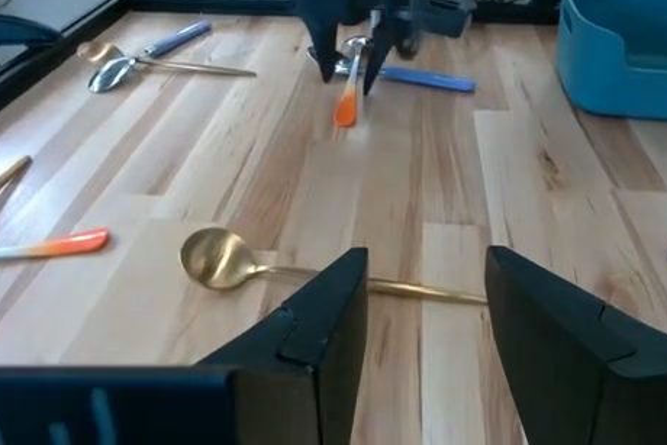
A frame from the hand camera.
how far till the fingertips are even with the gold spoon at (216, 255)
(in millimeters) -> 138 mm
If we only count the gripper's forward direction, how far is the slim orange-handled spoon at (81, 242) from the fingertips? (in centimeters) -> 16.0 cm
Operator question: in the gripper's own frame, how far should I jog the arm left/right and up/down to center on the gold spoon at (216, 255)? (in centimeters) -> 10.7 cm to the left, 7.1 cm down
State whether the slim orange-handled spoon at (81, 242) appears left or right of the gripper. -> left
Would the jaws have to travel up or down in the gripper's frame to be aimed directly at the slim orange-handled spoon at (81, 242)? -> down
